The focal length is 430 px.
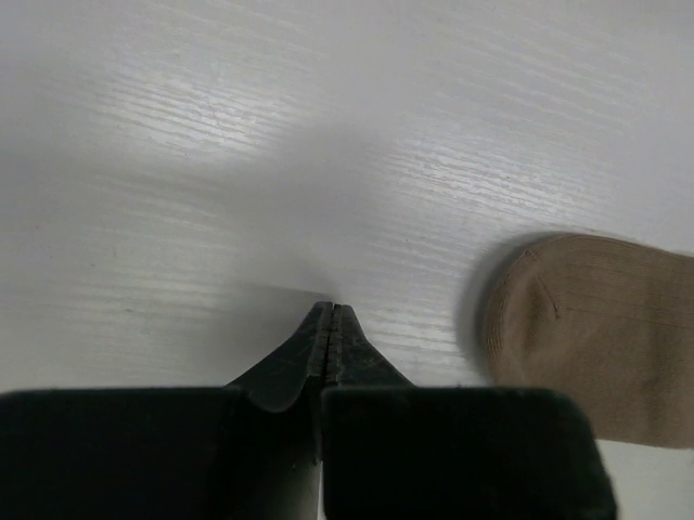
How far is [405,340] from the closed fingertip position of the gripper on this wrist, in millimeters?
30

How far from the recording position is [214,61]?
12.7 cm

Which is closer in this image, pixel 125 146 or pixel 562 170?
pixel 125 146

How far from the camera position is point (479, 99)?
141 mm

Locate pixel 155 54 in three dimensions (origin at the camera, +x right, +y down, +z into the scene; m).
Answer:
(-0.057, -0.062, 0.124)

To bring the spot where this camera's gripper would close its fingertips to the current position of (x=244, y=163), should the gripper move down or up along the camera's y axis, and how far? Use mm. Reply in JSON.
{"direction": "up", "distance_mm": 49}

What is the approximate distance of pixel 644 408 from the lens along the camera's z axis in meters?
0.176

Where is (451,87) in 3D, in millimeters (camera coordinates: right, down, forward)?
(33, -59, 139)

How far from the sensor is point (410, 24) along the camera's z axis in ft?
0.434

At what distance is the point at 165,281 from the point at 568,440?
13.3cm

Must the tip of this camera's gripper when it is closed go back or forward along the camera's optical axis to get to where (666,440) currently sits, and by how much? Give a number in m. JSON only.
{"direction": "forward", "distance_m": 0.035}

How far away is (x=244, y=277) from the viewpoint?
5.63 inches

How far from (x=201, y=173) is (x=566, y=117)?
0.125m

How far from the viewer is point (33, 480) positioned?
3.0cm

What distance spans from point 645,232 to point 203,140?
165 millimetres

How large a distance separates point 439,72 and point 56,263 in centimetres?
13.7

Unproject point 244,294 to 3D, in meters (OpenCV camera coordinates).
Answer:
(-0.036, 0.010, 0.144)

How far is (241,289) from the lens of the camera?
14.4 cm

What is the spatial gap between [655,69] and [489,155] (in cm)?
6.7

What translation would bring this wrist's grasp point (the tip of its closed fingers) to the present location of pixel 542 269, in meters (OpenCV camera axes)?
(0.076, -0.015, 0.005)

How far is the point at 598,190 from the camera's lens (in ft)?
0.508

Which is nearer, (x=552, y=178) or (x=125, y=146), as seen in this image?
(x=125, y=146)

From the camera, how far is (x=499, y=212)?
0.496ft

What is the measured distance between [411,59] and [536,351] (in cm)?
11.5
